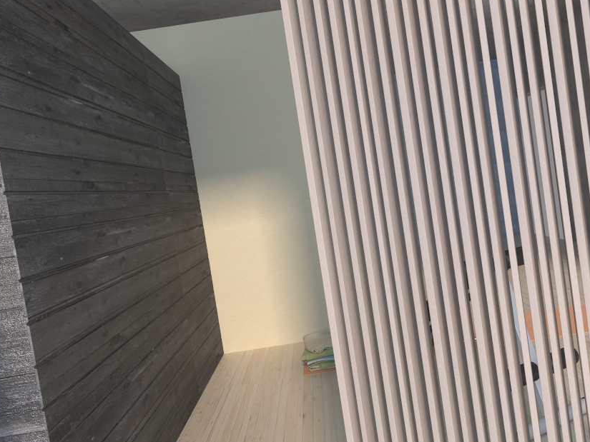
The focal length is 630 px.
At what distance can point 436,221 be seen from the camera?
1.29 m

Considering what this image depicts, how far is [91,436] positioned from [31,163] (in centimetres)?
93

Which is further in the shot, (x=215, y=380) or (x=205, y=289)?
(x=205, y=289)

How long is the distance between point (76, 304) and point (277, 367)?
2266 mm

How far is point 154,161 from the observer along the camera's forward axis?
11.9 ft

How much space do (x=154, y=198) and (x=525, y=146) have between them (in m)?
2.55

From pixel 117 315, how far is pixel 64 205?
0.59 meters

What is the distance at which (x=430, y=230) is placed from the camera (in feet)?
4.31

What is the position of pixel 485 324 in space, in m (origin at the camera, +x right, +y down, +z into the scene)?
(0.40, 0.22, 1.31)

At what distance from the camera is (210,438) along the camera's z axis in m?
3.16

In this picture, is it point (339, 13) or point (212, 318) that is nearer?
point (339, 13)

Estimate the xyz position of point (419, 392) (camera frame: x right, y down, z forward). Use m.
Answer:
(0.26, 0.36, 1.32)

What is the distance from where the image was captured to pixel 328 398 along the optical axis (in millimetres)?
3463

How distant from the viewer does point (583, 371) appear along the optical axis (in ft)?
4.25

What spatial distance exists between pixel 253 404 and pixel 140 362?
37.8 inches

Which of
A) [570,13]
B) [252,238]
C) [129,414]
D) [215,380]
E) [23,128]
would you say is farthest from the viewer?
[252,238]

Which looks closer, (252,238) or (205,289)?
(205,289)

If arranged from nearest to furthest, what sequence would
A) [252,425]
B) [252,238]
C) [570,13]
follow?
[570,13]
[252,425]
[252,238]

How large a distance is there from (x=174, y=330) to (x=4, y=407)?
1.65 meters

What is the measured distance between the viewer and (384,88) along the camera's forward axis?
1.28m

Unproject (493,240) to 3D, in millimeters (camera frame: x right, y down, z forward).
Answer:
(407, 41, 1288)

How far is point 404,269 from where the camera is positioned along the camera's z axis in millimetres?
1320

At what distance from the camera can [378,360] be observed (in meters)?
1.34
